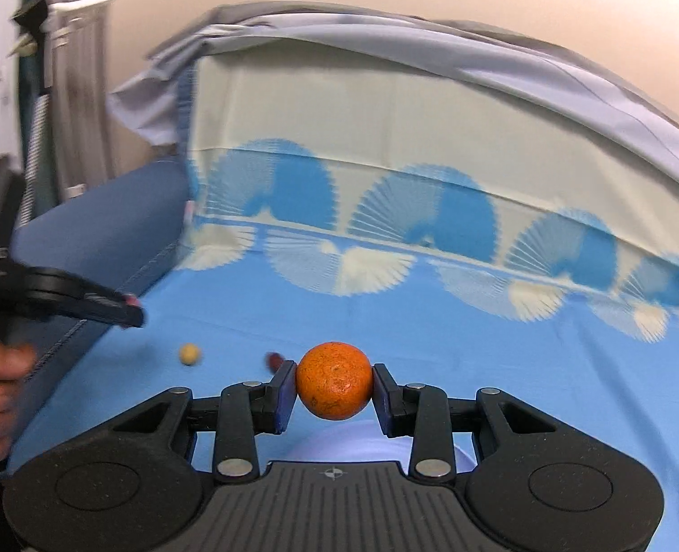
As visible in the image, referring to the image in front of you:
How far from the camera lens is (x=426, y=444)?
0.07 metres

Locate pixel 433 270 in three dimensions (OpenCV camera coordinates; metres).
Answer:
(0.164, -0.011, 0.576)

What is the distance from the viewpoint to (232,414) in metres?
0.08

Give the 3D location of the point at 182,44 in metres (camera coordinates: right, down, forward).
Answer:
(-0.317, -0.479, 0.511)

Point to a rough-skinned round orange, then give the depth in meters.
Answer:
(334,379), 0.126 meters

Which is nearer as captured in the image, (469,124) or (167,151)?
(469,124)

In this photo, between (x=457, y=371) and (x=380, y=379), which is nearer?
(x=380, y=379)

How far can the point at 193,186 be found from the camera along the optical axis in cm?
61.2

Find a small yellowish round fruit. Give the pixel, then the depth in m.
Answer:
(189,353), 0.378 m

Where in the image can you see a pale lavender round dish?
[360,444]

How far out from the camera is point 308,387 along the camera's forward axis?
0.13m

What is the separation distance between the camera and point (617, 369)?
0.37 m

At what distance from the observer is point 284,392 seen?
0.11 meters

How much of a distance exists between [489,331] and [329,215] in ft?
1.13

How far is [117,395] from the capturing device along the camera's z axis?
0.32 metres

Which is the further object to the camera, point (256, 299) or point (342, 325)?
point (256, 299)

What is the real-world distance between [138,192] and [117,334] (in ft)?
0.84

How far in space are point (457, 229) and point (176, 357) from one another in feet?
1.65

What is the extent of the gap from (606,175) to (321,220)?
0.58 m

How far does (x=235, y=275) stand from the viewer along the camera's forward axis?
1.848 ft
